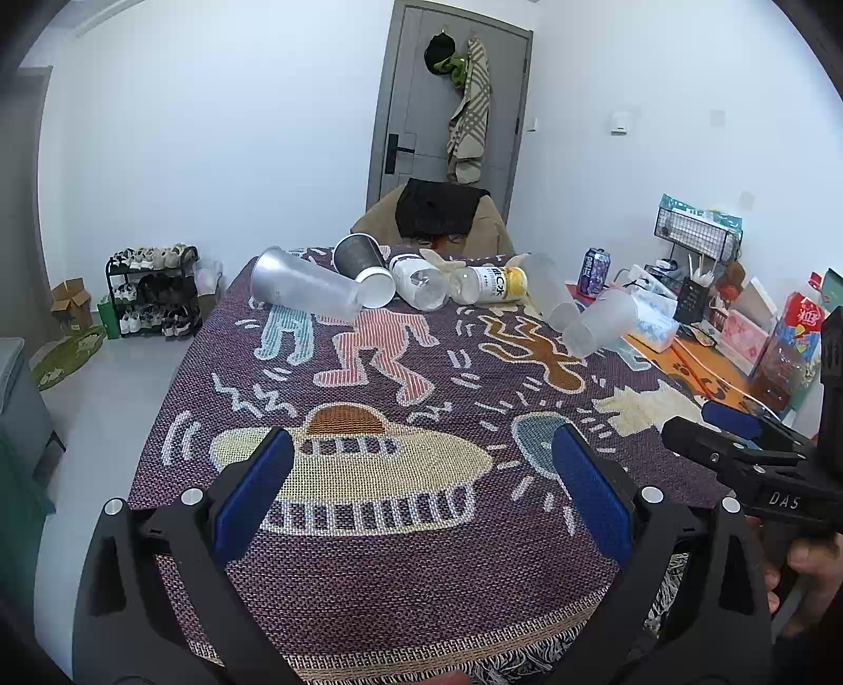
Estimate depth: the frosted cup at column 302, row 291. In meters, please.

0.414 m

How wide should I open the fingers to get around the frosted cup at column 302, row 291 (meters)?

0.068 m

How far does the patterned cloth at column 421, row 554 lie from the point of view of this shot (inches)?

7.1 in

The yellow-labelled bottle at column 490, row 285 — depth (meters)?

0.516 m

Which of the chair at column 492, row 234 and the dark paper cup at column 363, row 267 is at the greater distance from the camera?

the chair

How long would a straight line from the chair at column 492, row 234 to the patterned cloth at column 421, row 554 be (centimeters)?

100.0 cm

